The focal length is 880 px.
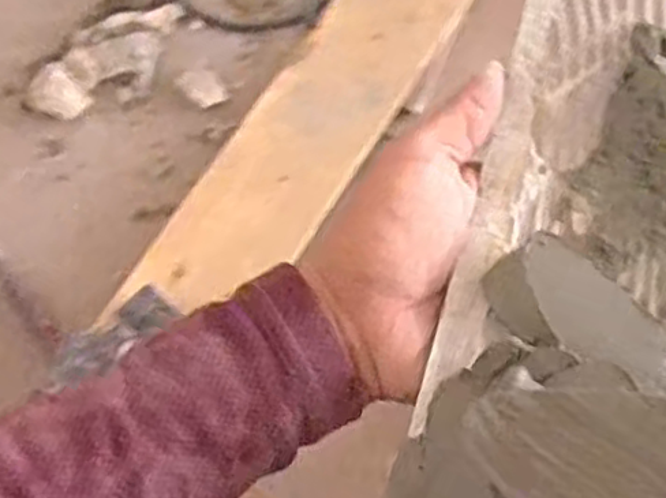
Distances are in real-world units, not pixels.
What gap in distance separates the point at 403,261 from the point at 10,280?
0.377 metres

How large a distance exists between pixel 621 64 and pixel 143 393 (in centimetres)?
21.6

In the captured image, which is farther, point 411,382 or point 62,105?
point 62,105

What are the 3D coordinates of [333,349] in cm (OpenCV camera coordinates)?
(0.0, 3.6, 30.2)

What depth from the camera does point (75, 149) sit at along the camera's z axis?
2.128ft

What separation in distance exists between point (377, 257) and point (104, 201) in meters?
0.378

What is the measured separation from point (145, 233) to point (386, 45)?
221 mm

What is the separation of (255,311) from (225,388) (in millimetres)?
32

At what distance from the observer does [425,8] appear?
2.188 feet

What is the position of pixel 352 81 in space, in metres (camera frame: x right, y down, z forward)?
(0.015, -0.118, 0.650)

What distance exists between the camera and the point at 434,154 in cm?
31.0

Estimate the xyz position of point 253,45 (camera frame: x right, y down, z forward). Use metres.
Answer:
(-0.060, -0.151, 0.688)

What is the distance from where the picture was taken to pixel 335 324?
302 mm

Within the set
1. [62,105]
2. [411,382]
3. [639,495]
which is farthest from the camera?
[62,105]

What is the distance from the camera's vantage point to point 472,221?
320 millimetres

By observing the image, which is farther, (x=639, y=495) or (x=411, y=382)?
(x=411, y=382)

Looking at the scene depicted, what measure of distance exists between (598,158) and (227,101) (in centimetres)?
37.9

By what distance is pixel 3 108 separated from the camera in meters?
0.658

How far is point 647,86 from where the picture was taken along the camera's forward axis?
1.055ft

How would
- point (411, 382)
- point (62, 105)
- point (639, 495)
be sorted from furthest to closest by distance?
point (62, 105), point (411, 382), point (639, 495)

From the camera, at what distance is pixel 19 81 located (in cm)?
66.8

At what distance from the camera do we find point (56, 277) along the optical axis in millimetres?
598
